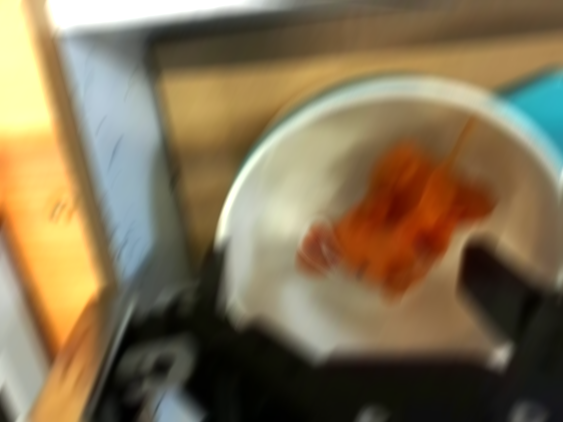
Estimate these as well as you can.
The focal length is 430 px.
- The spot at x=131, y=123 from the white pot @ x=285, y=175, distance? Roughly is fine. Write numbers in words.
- seventy millimetres
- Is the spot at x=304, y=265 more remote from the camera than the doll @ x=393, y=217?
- yes
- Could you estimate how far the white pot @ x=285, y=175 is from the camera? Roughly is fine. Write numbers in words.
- one hundred ninety-seven millimetres
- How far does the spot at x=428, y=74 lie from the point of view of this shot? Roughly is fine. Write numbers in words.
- one hundred ninety millimetres
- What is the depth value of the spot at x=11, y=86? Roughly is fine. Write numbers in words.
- one hundred sixteen millimetres
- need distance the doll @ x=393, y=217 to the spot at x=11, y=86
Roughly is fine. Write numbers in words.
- one hundred thirty-eight millimetres
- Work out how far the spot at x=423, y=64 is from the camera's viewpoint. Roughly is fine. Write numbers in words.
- one hundred eighty-nine millimetres
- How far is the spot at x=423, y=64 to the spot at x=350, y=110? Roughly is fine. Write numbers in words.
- forty-one millimetres
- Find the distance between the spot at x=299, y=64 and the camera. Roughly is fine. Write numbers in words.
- one hundred ninety-one millimetres
